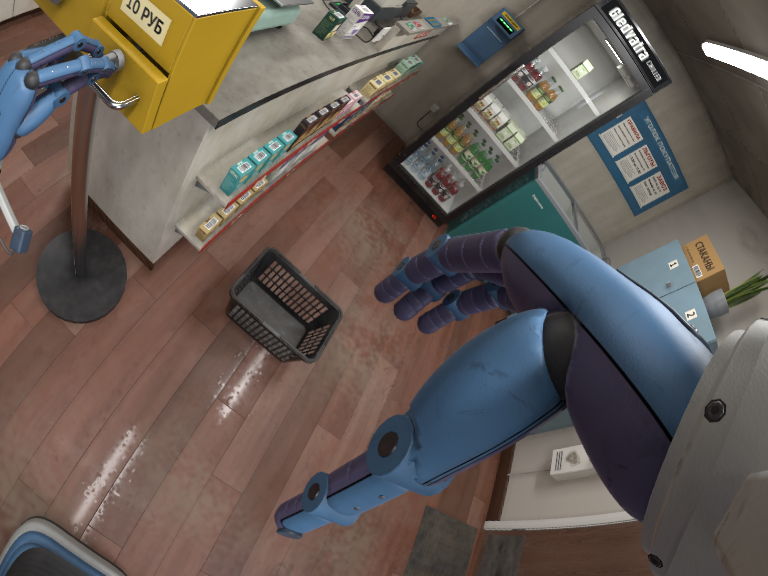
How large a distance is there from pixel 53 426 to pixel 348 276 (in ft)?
5.12

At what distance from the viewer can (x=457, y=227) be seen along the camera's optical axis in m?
2.63

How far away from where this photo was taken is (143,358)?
116.3 cm

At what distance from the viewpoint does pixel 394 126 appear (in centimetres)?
293.9

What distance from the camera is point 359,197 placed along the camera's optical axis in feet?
7.62

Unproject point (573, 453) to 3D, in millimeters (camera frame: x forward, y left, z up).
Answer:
(1758, -1050, -917)

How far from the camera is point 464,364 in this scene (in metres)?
0.09

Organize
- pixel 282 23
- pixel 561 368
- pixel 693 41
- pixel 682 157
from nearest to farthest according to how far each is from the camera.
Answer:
pixel 561 368, pixel 282 23, pixel 693 41, pixel 682 157

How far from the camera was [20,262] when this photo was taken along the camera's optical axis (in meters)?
0.92

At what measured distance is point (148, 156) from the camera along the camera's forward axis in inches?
34.67

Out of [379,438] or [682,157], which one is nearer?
[379,438]

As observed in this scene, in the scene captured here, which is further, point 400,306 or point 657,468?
point 400,306

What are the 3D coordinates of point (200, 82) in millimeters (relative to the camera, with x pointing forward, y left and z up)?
(380, 228, 256)

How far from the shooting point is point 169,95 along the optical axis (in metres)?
0.34

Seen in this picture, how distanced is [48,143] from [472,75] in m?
2.69

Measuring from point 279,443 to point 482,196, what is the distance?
1.93 metres

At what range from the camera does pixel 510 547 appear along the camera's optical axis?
1.68 metres

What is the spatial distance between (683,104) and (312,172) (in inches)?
106.96

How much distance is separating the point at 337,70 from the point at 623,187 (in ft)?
8.18

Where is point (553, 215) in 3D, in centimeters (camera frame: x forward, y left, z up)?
(227.7, -112.0, 47.9)

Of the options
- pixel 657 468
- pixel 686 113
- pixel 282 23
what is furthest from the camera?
pixel 686 113

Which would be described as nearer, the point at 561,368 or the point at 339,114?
the point at 561,368

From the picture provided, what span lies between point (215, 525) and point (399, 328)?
1393 millimetres
